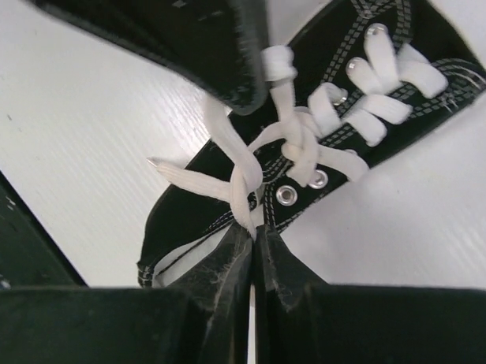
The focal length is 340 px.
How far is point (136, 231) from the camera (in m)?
0.24
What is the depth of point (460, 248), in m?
0.20
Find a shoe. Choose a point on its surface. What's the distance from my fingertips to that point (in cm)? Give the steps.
Where the fingertips would meet: pixel (253, 229), depth ≈ 14.9 cm
Shoe: pixel (388, 72), depth ≈ 15.1 cm
Ahead = object depth - fingertip depth = 15.1 - 14.9 = 0.2 cm
Right of the fingertips ≈ 6.0 cm
Down from the fingertips ≈ -6.9 cm
Distance = √(ahead² + right² + down²) = √(0.2² + 6.0² + (-6.9)²) = 9.1 cm
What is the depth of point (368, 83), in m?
0.15
